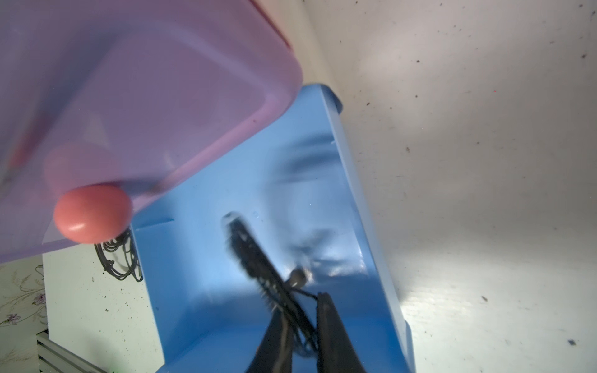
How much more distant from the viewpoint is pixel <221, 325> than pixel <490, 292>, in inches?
3.3

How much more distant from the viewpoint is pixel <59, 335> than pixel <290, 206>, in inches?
8.7

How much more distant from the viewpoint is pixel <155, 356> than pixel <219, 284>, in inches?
2.4

